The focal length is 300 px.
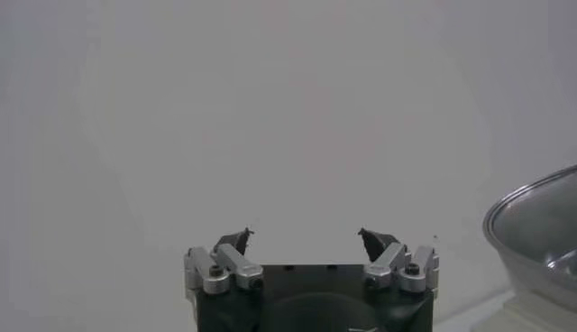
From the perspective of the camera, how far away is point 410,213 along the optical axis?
1.607 ft

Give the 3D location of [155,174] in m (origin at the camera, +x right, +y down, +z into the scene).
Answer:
(-0.201, 0.011, 0.441)

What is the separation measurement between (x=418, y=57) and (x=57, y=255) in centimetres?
64.2

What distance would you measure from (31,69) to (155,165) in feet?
0.725

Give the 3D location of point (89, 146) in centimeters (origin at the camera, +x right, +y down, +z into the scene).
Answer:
(-29.3, -3.0, 42.9)

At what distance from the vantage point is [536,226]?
9.79 inches

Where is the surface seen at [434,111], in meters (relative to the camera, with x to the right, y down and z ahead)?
(0.244, -0.094, 0.499)

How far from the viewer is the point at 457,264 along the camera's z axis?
1.617 feet

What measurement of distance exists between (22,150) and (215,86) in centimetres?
28.6

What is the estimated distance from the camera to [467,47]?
0.509m

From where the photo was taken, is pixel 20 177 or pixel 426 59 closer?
pixel 20 177

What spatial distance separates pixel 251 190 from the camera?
0.461 meters

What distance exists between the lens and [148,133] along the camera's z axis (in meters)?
0.441

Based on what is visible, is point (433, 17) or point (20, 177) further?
point (433, 17)

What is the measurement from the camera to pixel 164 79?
1.458 ft

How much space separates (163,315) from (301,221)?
0.829 ft

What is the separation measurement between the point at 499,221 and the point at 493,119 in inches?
13.81

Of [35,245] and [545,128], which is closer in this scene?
[35,245]

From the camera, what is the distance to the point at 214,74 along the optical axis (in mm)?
455

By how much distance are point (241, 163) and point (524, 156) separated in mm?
491

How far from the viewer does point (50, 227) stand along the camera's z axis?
16.75 inches
